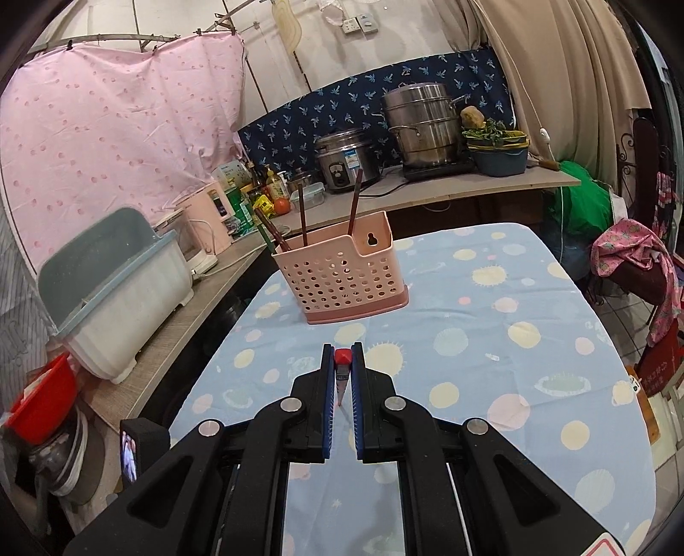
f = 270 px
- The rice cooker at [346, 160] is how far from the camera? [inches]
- ~39.5 in
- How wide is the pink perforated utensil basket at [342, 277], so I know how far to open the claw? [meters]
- ~0.182 m
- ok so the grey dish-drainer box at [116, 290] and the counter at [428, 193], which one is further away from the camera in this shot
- the counter
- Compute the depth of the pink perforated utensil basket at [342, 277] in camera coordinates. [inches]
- ~16.2 in
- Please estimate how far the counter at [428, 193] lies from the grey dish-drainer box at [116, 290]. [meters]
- ~0.886 m
